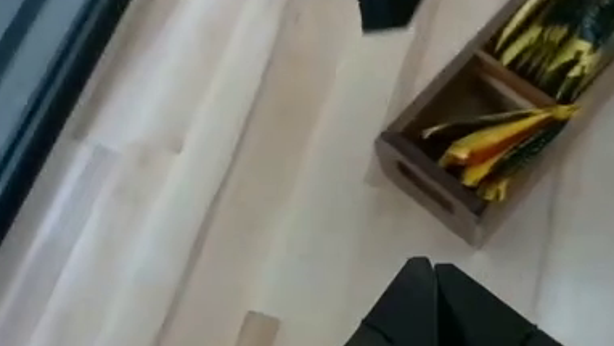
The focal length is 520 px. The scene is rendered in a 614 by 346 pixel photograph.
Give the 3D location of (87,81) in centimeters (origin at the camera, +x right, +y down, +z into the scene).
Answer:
(-16.2, -6.8, 42.4)

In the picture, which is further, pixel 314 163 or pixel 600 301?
pixel 314 163

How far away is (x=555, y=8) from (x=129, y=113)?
0.30 m

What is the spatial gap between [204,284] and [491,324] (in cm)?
28.7

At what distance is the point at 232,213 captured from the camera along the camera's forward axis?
1.160ft

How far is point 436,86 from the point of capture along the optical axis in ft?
0.94

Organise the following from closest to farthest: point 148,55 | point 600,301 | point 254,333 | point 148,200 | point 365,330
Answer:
1. point 365,330
2. point 600,301
3. point 254,333
4. point 148,200
5. point 148,55

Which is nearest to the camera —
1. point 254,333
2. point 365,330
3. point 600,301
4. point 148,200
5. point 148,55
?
point 365,330

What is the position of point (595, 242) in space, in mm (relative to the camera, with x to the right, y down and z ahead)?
(170, 41, 284)

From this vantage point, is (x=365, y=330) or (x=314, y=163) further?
(x=314, y=163)

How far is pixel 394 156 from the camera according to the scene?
28.0 centimetres

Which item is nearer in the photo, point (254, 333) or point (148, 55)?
point (254, 333)

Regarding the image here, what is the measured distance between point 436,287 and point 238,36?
13.70 inches

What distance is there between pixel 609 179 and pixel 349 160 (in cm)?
16.5

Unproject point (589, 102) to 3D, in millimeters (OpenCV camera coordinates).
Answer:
(183, -47, 315)

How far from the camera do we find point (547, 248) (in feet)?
0.95

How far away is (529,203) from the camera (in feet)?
0.99

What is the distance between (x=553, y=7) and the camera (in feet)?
0.89

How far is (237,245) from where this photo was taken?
0.34 meters

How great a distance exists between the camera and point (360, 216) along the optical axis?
0.33 metres

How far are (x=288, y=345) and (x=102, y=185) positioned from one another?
176 millimetres

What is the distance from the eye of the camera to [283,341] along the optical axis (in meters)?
0.31

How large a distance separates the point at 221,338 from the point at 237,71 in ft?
0.61
